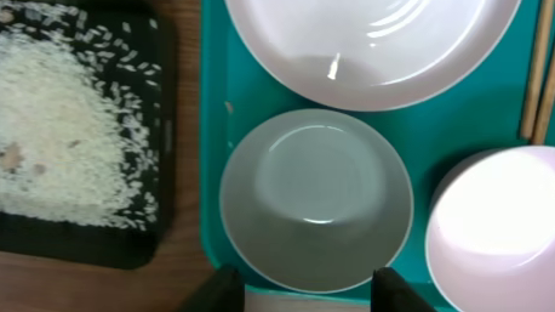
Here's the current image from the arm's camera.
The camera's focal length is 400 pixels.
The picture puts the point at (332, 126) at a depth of 268 mm.
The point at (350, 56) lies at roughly 261 mm from the camera.
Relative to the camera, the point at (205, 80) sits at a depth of 275 mm.
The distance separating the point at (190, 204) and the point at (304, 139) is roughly 108 mm.
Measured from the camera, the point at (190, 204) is 315 mm away.
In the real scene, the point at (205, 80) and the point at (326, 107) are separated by 86 mm, point to point.
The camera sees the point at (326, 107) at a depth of 274 mm.
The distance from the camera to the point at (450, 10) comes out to 243 mm.
